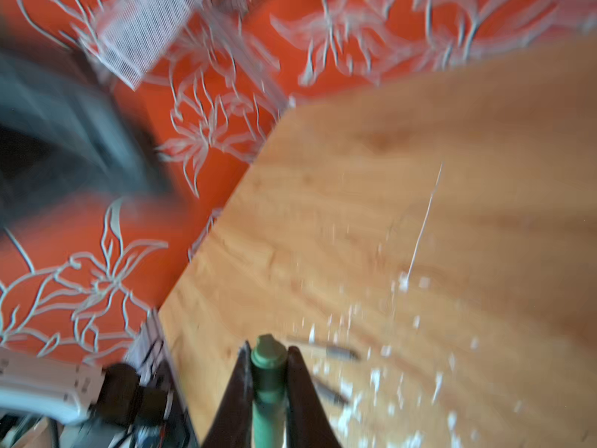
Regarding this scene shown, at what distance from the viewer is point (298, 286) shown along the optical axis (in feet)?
1.384

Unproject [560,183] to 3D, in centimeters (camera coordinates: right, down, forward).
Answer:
(26.0, -3.8, 28.4)

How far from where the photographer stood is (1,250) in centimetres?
47.7

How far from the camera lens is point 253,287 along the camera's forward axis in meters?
0.488

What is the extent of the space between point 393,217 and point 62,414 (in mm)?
522

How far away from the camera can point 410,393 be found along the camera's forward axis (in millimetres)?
268

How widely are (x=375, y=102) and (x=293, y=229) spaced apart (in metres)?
0.302

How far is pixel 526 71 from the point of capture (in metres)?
0.368

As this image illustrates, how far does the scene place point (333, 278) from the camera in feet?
1.272

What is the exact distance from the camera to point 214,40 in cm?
68.1

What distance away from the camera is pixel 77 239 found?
560mm

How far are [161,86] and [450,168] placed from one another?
0.675 meters

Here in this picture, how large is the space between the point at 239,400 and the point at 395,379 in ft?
0.869

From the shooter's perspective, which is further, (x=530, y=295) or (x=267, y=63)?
(x=267, y=63)

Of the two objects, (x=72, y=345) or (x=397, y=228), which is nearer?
(x=397, y=228)

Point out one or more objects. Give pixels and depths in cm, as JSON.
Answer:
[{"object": "dark green pen", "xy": [269, 383], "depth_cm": 8.5}]

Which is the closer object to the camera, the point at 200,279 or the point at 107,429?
the point at 107,429

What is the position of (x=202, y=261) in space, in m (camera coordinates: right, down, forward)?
(-0.264, 0.095, 0.661)
